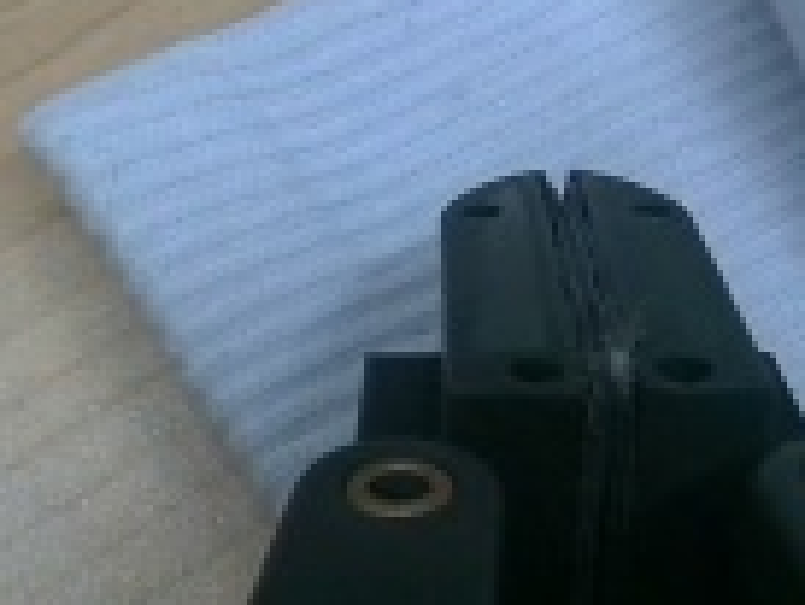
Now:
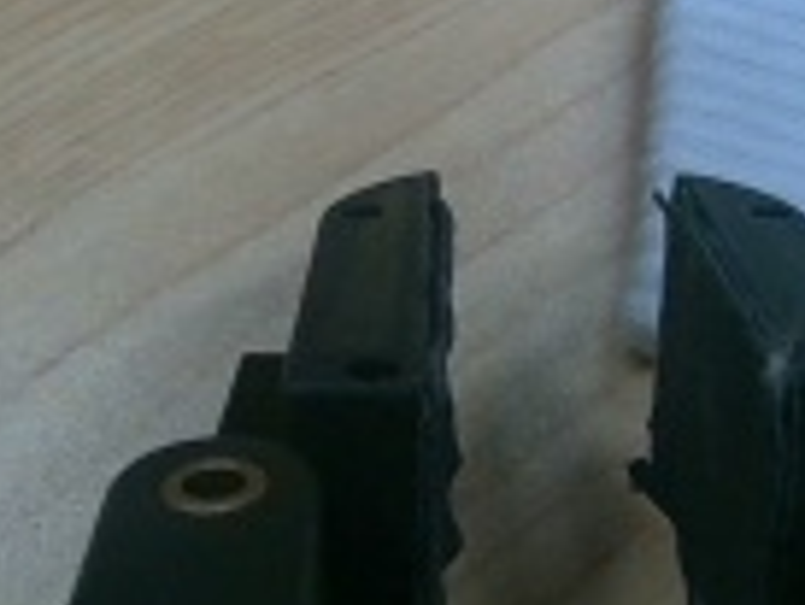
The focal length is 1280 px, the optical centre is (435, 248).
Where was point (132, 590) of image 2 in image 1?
on the gripper
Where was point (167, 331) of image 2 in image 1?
out of view
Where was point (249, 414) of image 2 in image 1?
on the gripper
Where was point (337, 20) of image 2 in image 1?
out of view
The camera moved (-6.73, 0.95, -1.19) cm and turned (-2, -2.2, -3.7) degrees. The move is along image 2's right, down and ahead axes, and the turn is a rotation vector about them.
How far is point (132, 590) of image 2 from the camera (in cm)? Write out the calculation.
Match in image 1: it moves with the camera, so can't triangulate
Depth by eye ≈ 6.3 cm
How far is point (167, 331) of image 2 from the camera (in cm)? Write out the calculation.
Match in image 1: out of view, so can't triangulate
Depth by eye ≈ 12.4 cm
